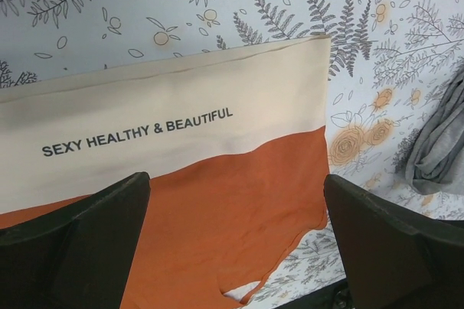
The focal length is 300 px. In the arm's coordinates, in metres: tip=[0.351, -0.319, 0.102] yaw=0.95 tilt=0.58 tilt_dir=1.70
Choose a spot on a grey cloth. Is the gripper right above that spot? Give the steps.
Grey cloth: pixel (449, 156)
Where the gripper would land: (188, 120)
Error right in the picture ≈ 0.263 m
Error up in the picture ≈ -0.072 m
Picture right, in the arm's axes = (cos(yaw), sin(yaw)) = (cos(0.95), sin(0.95)) = (0.582, 0.813)
Picture up, in the arm's axes = (-sin(yaw), cos(yaw)) = (-0.813, 0.582)
Move = error right * picture right + error up * picture up = 0.263 * (0.582, 0.813) + (-0.072) * (-0.813, 0.582) = (0.212, 0.172) m
Target = tip + move = (0.351, -0.319) + (0.212, 0.172) = (0.563, -0.147) m
Distance to move = sqrt(0.212^2 + 0.172^2) = 0.273 m
Lined up (within 0.02 m)? 0.273 >= 0.02, so no
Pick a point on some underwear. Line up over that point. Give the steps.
Underwear: pixel (223, 128)
Where the gripper would land: (188, 120)
Error right in the picture ≈ 0.026 m
Error up in the picture ≈ -0.010 m
Picture right, in the arm's axes = (cos(yaw), sin(yaw)) = (cos(0.95), sin(0.95)) = (0.582, 0.813)
Picture up, in the arm's axes = (-sin(yaw), cos(yaw)) = (-0.813, 0.582)
Move = error right * picture right + error up * picture up = 0.026 * (0.582, 0.813) + (-0.010) * (-0.813, 0.582) = (0.023, 0.015) m
Target = tip + move = (0.351, -0.319) + (0.023, 0.015) = (0.374, -0.304) m
Distance to move = sqrt(0.023^2 + 0.015^2) = 0.027 m
Lined up to begin with (within 0.02 m)? 0.027 >= 0.02, so no
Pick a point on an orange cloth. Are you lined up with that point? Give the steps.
Orange cloth: pixel (227, 216)
Where the gripper would land: (188, 120)
Error right in the picture ≈ 0.027 m
Error up in the picture ≈ -0.098 m
Picture right, in the arm's axes = (cos(yaw), sin(yaw)) = (cos(0.95), sin(0.95)) = (0.582, 0.813)
Picture up, in the arm's axes = (-sin(yaw), cos(yaw)) = (-0.813, 0.582)
Move = error right * picture right + error up * picture up = 0.027 * (0.582, 0.813) + (-0.098) * (-0.813, 0.582) = (0.095, -0.035) m
Target = tip + move = (0.351, -0.319) + (0.095, -0.035) = (0.446, -0.354) m
Distance to move = sqrt(0.095^2 + (-0.035)^2) = 0.101 m
Lined up (within 0.02 m)? 0.101 >= 0.02, so no
